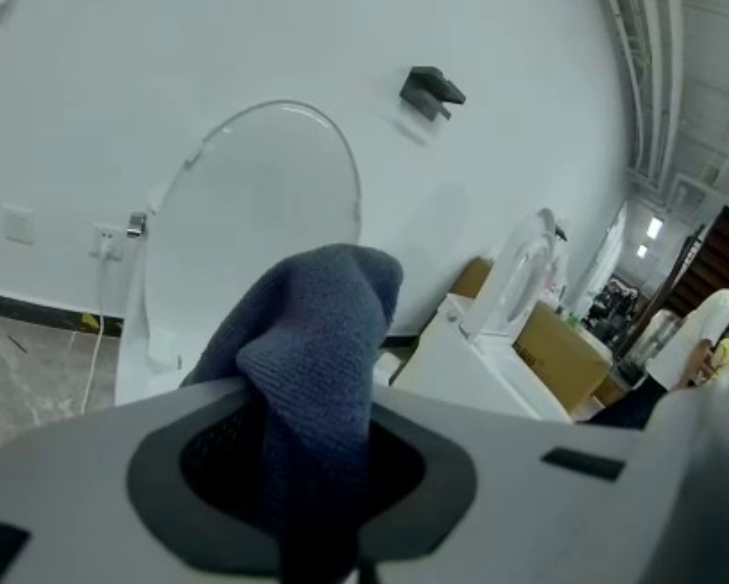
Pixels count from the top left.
Operator: Give the pixel coordinates of the dark blue cloth.
Robot: (321,328)
Operator: How far away does the spot at pixel (226,203) sit from the point where this was shot (meters)? Round it. Number only.
Robot: 0.33
Operator: Now determine: the lid near (257,223) or the spot at pixel (298,280), which is farther from the camera?
Robot: lid near (257,223)
